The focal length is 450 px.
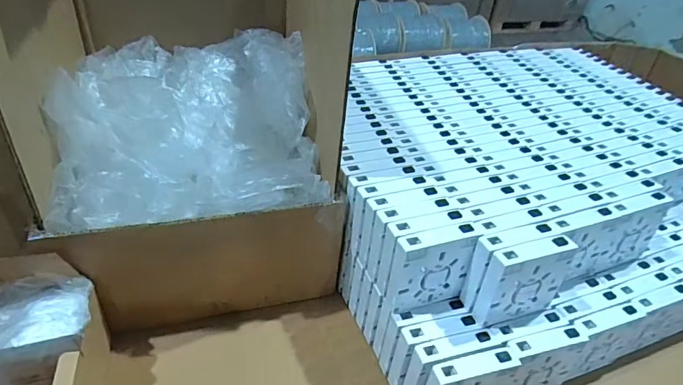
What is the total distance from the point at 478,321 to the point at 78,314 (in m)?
0.38

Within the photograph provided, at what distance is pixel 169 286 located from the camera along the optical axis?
0.48 m

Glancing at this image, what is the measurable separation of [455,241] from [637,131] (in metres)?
0.40

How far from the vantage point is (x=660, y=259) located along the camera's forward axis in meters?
0.56

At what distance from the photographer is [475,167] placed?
20.99 inches

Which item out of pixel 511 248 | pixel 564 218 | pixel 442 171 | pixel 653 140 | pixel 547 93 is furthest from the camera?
pixel 547 93

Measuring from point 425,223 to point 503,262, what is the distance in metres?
0.08

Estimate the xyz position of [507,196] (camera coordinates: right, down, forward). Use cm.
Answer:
(17.8, 0.5, 49.2)

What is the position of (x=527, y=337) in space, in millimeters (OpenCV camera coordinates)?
(183, 143, 447)

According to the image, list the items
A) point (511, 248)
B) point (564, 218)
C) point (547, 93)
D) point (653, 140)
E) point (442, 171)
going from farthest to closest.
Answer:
point (547, 93)
point (653, 140)
point (442, 171)
point (564, 218)
point (511, 248)

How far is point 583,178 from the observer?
0.54 meters

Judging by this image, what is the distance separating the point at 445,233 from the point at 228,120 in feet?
0.89

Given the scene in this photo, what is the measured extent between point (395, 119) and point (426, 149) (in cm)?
7.7

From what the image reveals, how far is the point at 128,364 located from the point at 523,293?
1.355 feet

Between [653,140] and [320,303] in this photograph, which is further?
[653,140]

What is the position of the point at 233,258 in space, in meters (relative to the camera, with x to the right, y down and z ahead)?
(-0.117, 0.071, 0.485)

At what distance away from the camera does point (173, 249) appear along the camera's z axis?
45.8 cm

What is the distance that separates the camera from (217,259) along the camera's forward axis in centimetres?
48.0

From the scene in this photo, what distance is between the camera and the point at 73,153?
454mm

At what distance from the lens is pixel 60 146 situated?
17.73 inches

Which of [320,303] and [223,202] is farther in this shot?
[320,303]

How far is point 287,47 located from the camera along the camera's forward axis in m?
0.57

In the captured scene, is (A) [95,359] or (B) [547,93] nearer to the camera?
(A) [95,359]
